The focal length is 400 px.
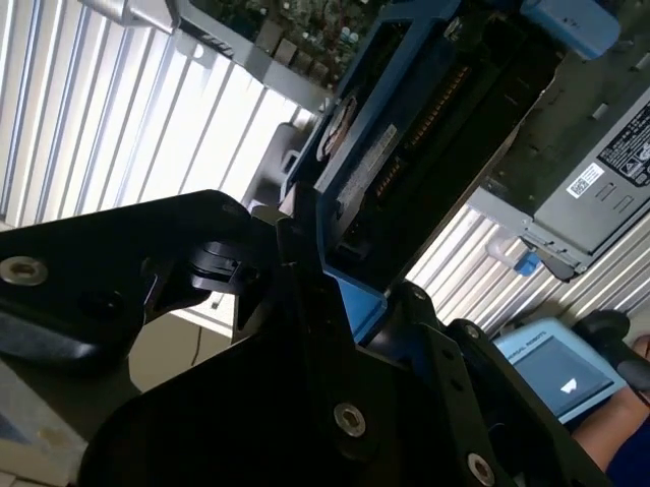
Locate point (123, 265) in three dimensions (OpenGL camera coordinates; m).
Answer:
(-0.039, -0.004, -0.078)

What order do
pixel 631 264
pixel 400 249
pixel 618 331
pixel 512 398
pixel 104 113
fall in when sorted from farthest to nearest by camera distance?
pixel 618 331 → pixel 631 264 → pixel 104 113 → pixel 400 249 → pixel 512 398

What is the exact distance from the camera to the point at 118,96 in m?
0.42

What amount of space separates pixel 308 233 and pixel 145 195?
1.365ft

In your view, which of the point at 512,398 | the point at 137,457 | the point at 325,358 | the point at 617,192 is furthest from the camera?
the point at 617,192

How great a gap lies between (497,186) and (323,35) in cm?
21.2

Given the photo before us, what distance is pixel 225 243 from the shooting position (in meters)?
0.10

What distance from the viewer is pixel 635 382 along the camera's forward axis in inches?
20.76

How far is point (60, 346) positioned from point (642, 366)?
671 mm

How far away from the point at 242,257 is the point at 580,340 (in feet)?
1.97

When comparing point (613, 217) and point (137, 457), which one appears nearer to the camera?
point (137, 457)

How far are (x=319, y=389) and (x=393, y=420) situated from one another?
20 millimetres

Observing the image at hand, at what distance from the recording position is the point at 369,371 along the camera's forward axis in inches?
3.51

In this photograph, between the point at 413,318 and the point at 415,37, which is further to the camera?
the point at 415,37

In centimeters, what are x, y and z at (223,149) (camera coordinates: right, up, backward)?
(-11.3, 10.4, -44.8)

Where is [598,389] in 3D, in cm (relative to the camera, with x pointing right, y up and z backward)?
(41.1, -22.0, -60.0)

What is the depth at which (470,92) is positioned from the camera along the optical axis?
112 mm

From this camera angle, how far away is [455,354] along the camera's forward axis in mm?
97

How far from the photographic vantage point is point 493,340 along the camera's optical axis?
56.6 centimetres

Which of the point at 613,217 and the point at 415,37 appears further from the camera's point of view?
the point at 613,217

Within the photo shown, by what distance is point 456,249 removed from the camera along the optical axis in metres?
0.51

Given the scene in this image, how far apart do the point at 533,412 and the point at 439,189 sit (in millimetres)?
63

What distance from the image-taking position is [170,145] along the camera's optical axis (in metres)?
0.45
